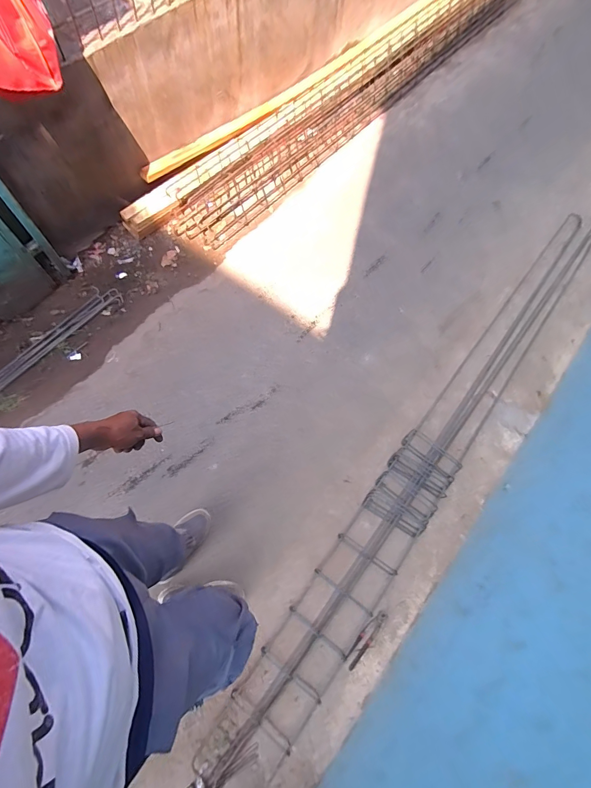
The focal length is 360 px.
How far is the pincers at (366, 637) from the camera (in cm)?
127.9
